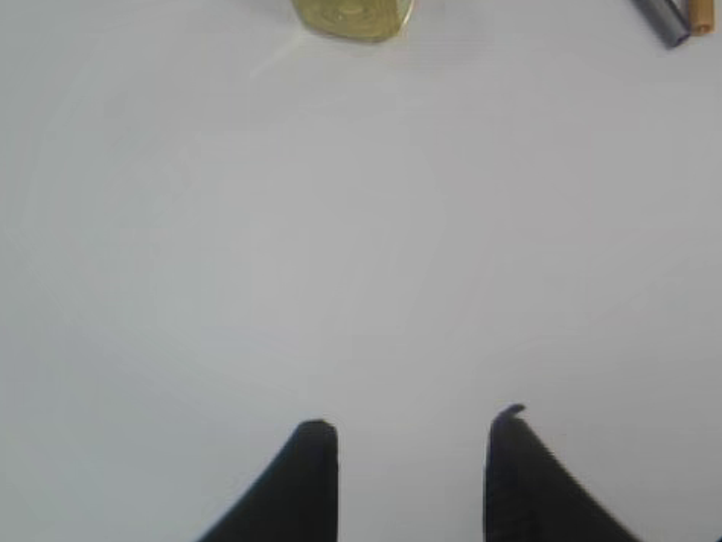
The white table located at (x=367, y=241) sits 37.1 cm from the camera.
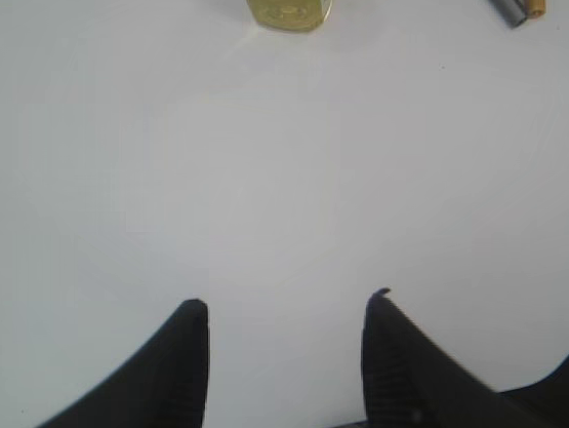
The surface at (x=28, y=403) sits 37.3 cm from the camera.
